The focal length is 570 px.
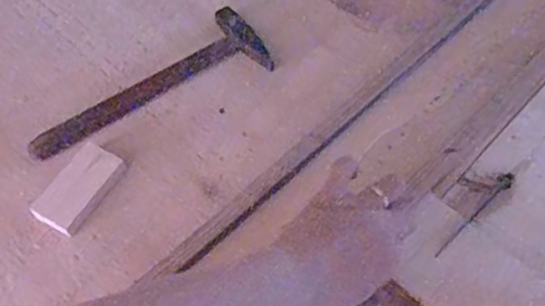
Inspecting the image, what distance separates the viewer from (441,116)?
0.586 m

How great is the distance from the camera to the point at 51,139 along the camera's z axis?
575mm

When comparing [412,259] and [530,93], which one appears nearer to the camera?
[412,259]

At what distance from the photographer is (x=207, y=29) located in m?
0.640

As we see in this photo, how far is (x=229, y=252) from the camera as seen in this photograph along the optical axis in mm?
504

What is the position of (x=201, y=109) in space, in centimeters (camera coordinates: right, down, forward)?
(-7.6, -4.6, 60.8)

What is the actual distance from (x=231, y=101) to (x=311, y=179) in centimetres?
13.3

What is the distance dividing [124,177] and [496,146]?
0.374 metres

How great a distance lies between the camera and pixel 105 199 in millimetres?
548

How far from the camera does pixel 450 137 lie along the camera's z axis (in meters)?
0.577

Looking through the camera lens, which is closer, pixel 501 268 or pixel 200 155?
pixel 501 268

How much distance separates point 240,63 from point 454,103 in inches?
9.05

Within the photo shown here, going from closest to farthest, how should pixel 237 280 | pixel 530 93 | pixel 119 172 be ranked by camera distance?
pixel 237 280 → pixel 119 172 → pixel 530 93

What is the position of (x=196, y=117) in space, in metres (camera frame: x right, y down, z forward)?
(-0.080, -0.037, 0.603)

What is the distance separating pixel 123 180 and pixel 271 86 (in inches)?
7.10

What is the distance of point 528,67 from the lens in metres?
0.625

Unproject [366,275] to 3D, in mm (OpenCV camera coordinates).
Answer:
(84, 110, 514)

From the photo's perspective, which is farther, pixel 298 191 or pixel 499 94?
pixel 499 94

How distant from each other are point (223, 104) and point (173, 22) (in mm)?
123

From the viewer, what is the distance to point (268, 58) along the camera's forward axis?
0.621m

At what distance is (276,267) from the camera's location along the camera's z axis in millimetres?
511

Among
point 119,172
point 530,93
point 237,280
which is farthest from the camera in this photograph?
point 530,93

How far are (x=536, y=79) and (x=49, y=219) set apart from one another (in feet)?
1.710
